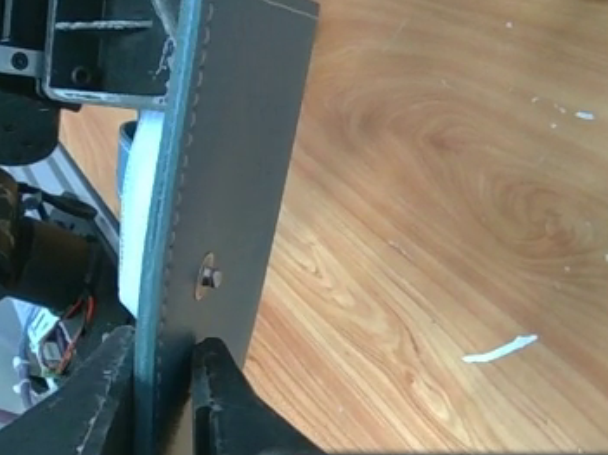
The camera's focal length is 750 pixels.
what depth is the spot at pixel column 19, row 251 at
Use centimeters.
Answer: Roughly 50.7 centimeters.
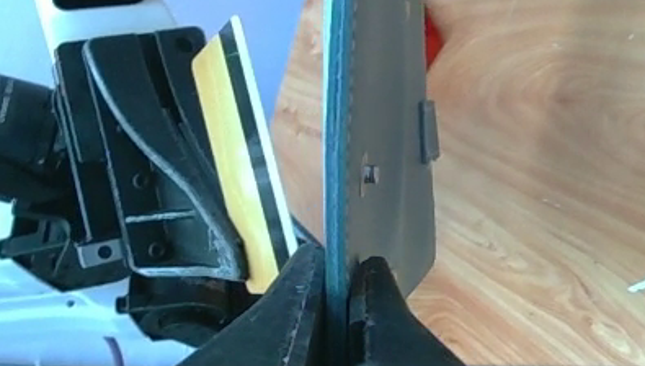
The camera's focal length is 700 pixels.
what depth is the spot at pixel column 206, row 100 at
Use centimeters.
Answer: Roughly 24.7 centimeters.
